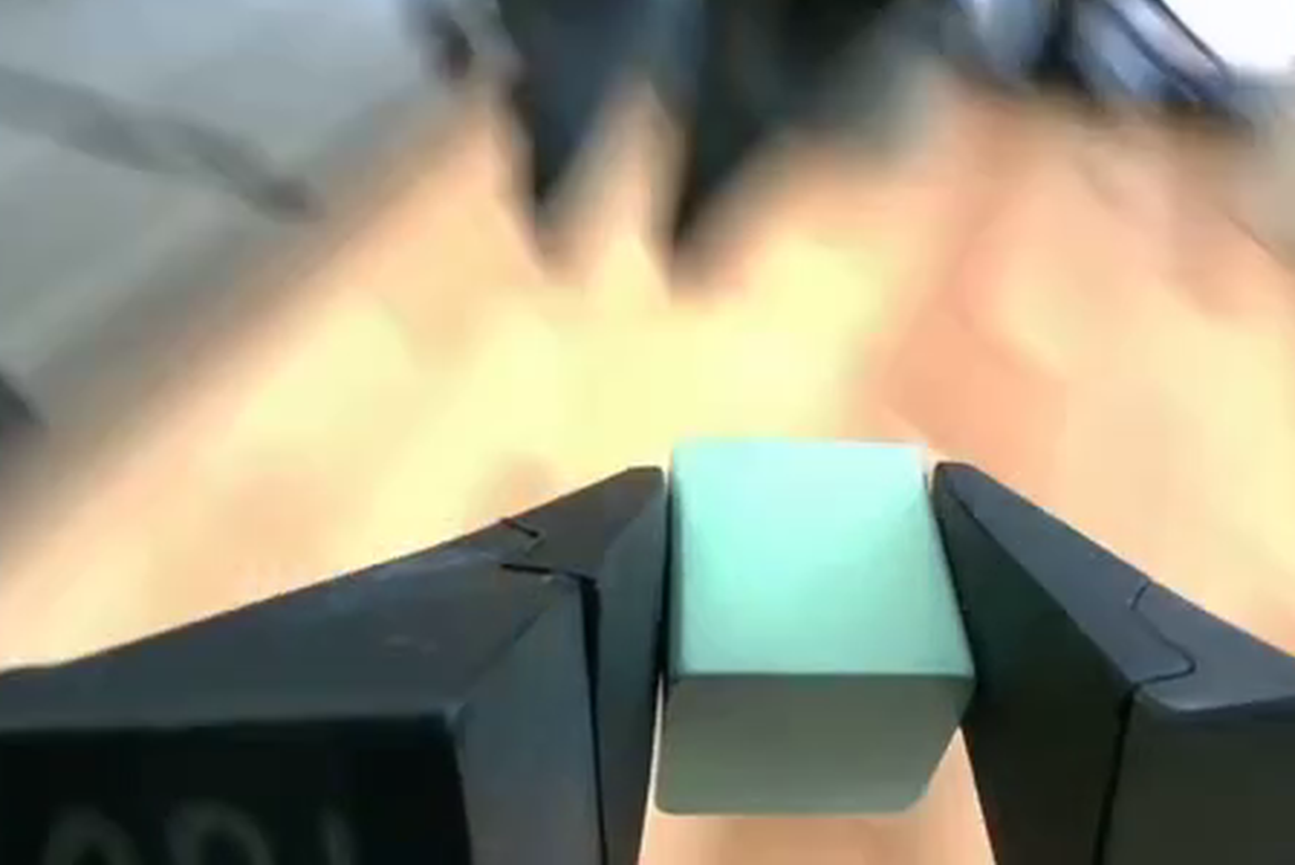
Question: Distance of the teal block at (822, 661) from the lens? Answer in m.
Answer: 0.086 meters

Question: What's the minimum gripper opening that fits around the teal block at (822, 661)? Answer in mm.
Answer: 28 millimeters

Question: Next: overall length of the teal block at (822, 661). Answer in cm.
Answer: 4.0 centimeters

